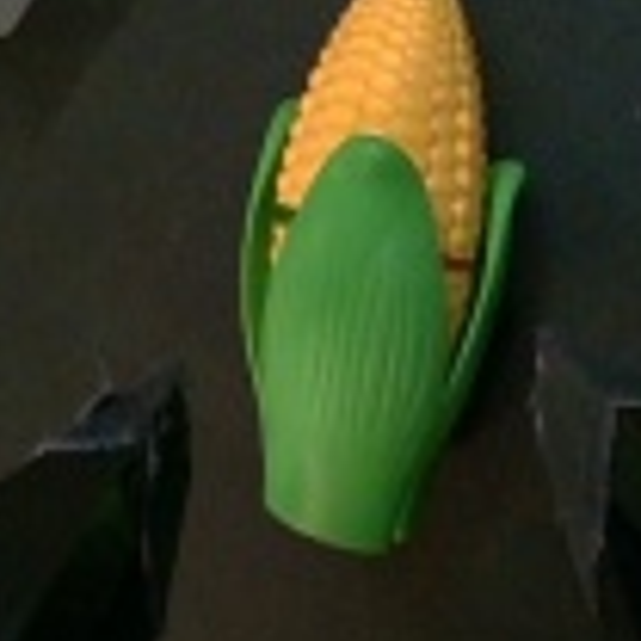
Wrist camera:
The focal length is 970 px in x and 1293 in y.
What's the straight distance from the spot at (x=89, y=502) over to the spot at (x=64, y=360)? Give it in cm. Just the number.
12.9
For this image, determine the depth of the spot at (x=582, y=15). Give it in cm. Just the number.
18.0
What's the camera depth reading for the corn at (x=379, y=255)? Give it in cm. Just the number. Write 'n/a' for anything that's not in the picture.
16.6
